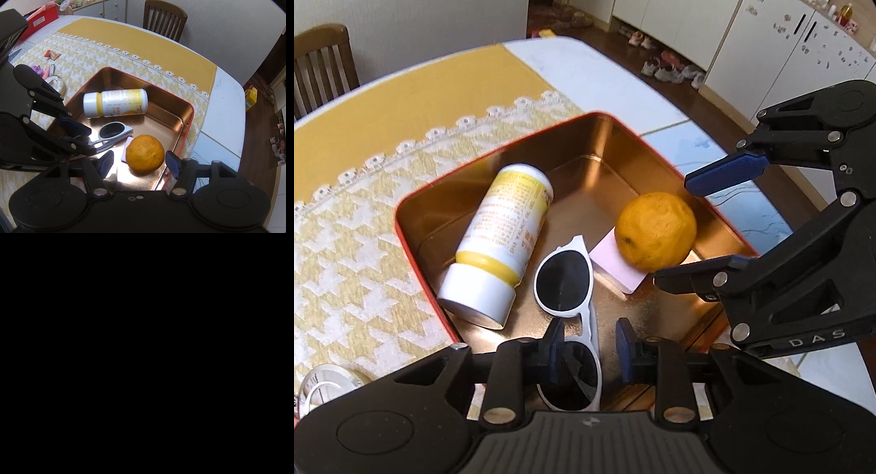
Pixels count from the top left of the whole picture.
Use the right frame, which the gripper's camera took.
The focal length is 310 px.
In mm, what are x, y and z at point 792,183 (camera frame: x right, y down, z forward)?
(1225, -335, 1489)

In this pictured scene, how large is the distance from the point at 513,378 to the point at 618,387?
0.129m

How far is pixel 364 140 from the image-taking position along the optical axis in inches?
10.20

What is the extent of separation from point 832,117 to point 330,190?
0.390 meters

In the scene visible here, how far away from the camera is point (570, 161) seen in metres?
0.259

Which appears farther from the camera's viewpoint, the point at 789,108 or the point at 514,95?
the point at 514,95

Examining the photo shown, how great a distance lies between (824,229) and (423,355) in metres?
0.230

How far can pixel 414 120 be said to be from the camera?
0.282 meters

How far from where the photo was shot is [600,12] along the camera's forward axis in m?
2.065

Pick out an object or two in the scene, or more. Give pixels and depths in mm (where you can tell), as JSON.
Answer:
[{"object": "yellow-and-white patterned cloth", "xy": [348, 241], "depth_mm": 203}, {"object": "round metal lid", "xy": [327, 384]}, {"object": "yellow-and-white bottle", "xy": [501, 241], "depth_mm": 172}, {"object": "red-rimmed metal tin", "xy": [409, 232]}]

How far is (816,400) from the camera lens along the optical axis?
5.0cm

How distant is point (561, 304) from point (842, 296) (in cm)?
15.5

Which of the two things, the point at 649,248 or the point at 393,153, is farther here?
the point at 393,153

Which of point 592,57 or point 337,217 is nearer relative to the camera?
point 337,217

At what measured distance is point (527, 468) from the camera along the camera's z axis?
43 millimetres

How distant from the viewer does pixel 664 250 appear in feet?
0.588

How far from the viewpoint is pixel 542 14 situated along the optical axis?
211.5 cm

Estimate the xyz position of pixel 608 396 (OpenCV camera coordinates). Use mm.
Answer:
(15, 101, 178)
